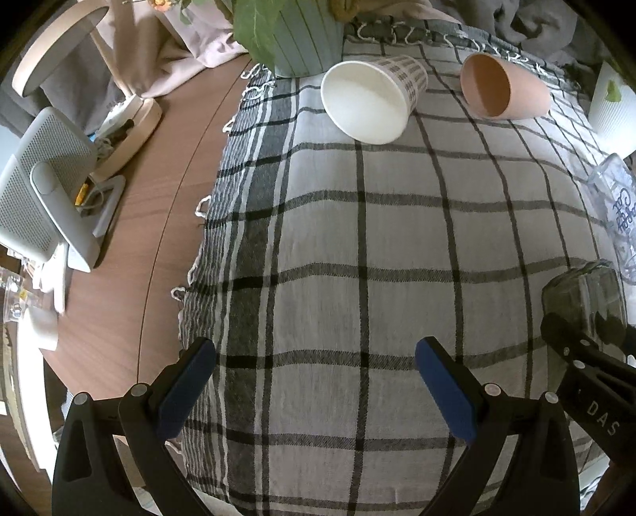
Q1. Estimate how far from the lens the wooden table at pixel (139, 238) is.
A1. approx. 20.7 cm

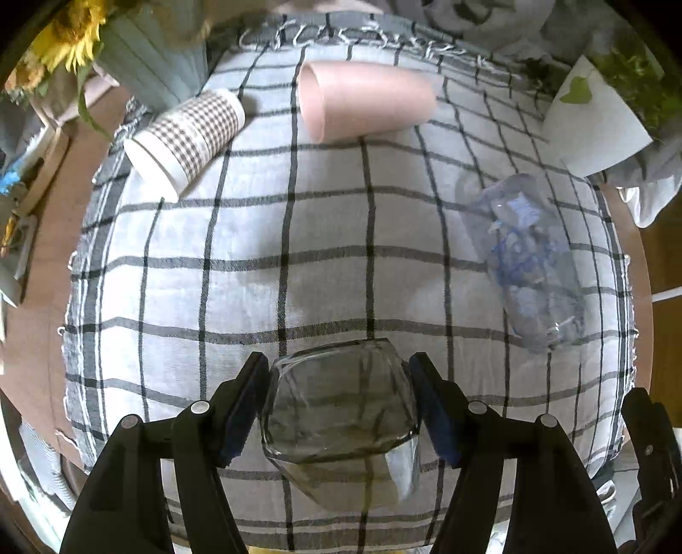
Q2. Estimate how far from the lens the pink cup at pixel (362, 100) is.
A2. approx. 15.5 cm

